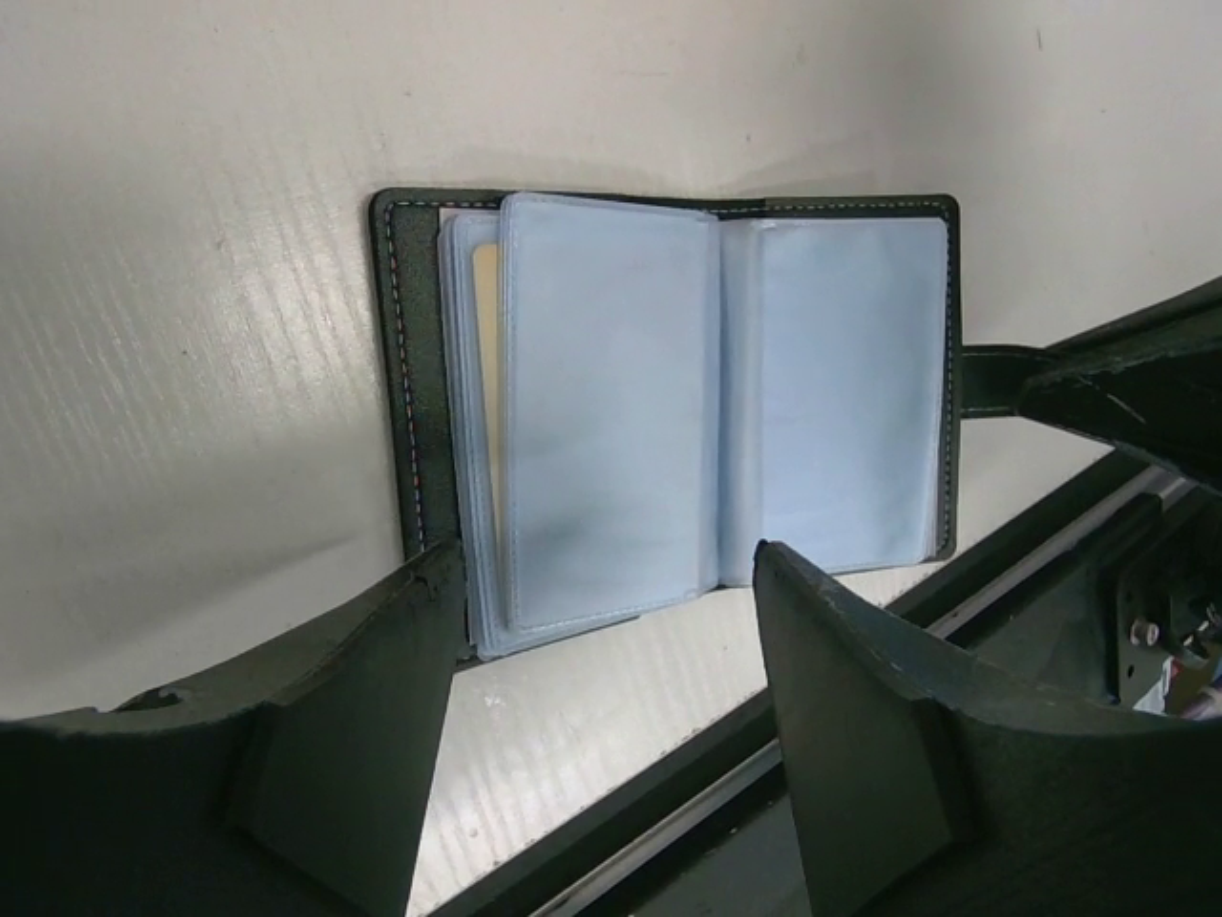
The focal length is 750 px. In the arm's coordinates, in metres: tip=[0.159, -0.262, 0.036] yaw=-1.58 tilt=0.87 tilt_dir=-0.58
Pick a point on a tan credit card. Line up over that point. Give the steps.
Tan credit card: pixel (489, 253)
Where the gripper would land: (558, 533)
Error right in the picture ~ -0.015 m
Error up in the picture ~ 0.059 m
Picture right, in the arm's axes = (cos(yaw), sin(yaw)) = (cos(-1.58), sin(-1.58)) = (-0.009, -1.000)
Picture up, in the arm's axes = (-sin(yaw), cos(yaw)) = (1.000, -0.009)
Move = error right * picture right + error up * picture up = -0.015 * (-0.009, -1.000) + 0.059 * (1.000, -0.009) = (0.059, 0.014) m
Target = tip + move = (0.159, -0.262) + (0.059, 0.014) = (0.218, -0.248) m
Distance to move = sqrt(0.059**2 + 0.014**2) = 0.061 m
Lined up already (within 0.02 m)? 0.061 >= 0.02, so no
